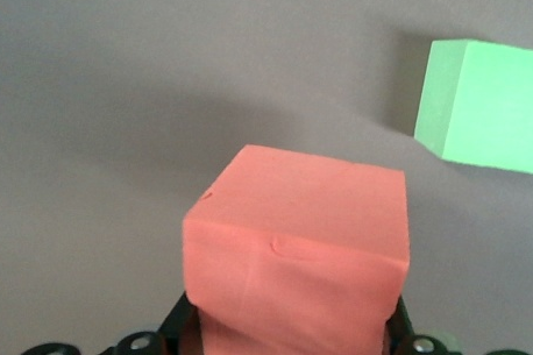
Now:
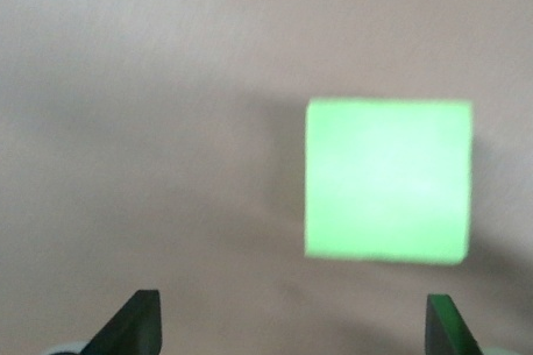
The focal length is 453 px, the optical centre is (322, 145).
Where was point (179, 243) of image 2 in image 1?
[292, 136]
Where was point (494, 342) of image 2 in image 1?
[527, 237]
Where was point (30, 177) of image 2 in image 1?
[159, 62]
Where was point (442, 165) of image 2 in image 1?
out of view
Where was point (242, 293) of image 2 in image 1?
hidden
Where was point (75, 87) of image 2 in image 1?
out of view
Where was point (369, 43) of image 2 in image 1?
out of view
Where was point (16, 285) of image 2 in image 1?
[140, 157]
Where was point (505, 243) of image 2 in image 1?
out of view
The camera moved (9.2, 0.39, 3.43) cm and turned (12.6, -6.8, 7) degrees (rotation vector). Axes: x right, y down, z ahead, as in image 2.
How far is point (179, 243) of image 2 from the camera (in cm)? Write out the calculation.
Same point in image 1: (292, 136)
Lens distortion: small
Corrected for the turn = (292, 136) rotated by (-12.6, 6.8, -7) degrees = (351, 237)
Shift in x = 351 - 179 = 172 px
Pixels from centre = 351 - 322 = 29 px
Depth = (focal length * move right - pixels from centre * move ahead) / shift = (453 * 9.2 - 29 * 3.43) / 172 = (4167.6 - 99.47) / 172 = 4068.13 / 172 = 23.7 cm
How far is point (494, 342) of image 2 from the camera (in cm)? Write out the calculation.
Same point in image 1: (527, 237)
Lens distortion: small
Corrected for the turn = (527, 237) rotated by (-12.6, 6.8, -7) degrees = (631, 324)
Shift in x = 631 - 494 = 137 px
Pixels from centre = 631 - 322 = 309 px
Depth = (focal length * move right - pixels from centre * move ahead) / shift = (453 * 9.2 - 309 * 3.43) / 137 = (4167.6 - 1059.87) / 137 = 3107.73 / 137 = 22.7 cm
